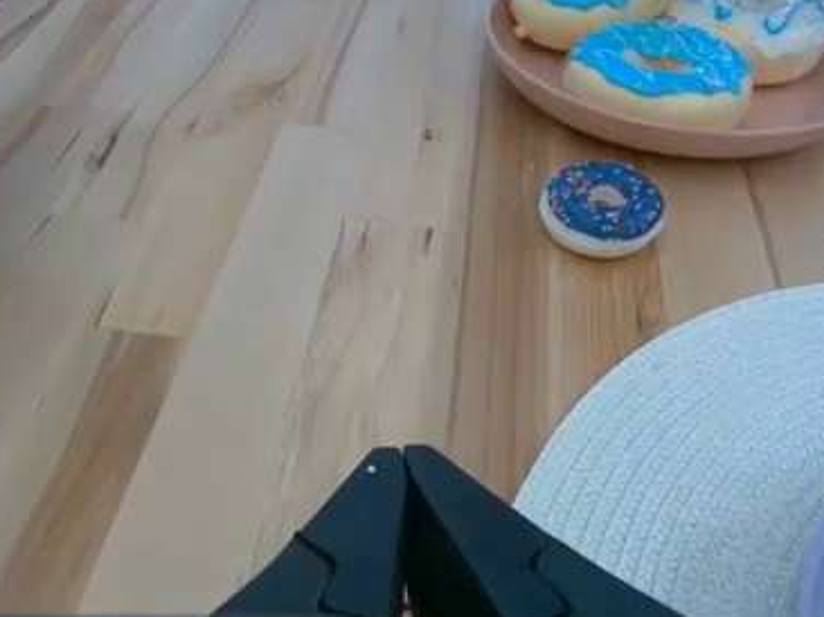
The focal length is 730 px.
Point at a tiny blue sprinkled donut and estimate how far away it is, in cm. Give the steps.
Pixel: (602, 226)
Edge pixels: (541, 209), (663, 209)
Apparent size = 663 − 541 = 122 px
Actual size ≈ 4.8 cm
Distance from the camera = focal length × actual size ÷ apparent size = 730 × 4.8 ÷ 122 = 28.7 cm
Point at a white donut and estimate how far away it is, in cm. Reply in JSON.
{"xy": [748, 3], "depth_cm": 35.4}
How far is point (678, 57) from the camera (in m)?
0.325
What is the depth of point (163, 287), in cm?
28.9
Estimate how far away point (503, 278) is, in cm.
28.6
